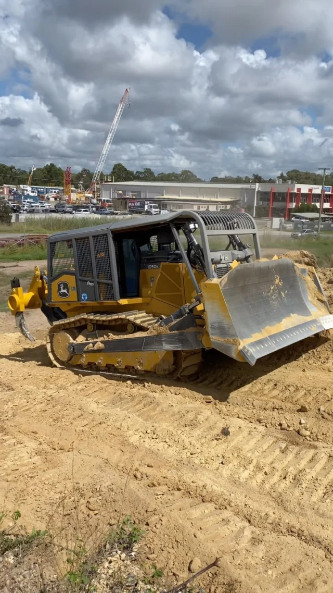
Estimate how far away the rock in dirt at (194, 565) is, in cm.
304.3
